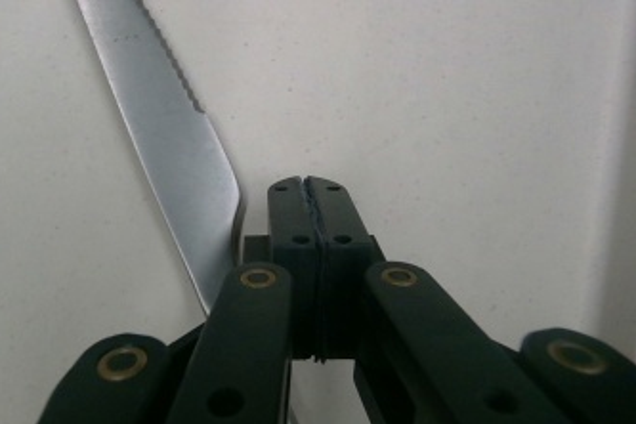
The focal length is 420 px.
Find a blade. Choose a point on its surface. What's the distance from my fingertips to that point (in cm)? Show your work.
Where the fingertips would meet: pixel (314, 253), depth ≈ 11.2 cm
Blade: pixel (180, 149), depth ≈ 10.8 cm
Ahead = object depth - fingertip depth = 10.8 - 11.2 = -0.4 cm
Right of the fingertips ≈ -3.5 cm
Down from the fingertips ≈ -2.7 cm
Total distance = √(ahead² + right² + down²) = √((-0.4)² + (-3.5)² + (-2.7)²) = 4.4 cm
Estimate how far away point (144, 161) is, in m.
0.11
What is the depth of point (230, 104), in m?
0.11
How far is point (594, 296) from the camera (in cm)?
11.9
